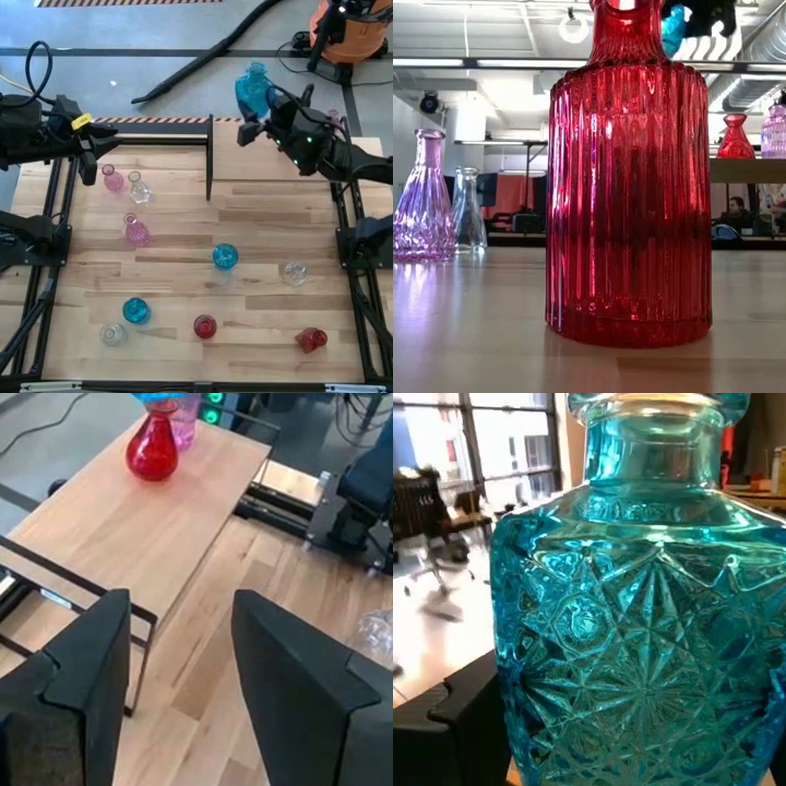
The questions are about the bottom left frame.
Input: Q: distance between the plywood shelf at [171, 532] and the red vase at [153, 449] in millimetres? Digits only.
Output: 114
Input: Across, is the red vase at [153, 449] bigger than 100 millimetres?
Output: nope
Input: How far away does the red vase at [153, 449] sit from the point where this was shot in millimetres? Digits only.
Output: 613
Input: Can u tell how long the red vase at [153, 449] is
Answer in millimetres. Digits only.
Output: 87
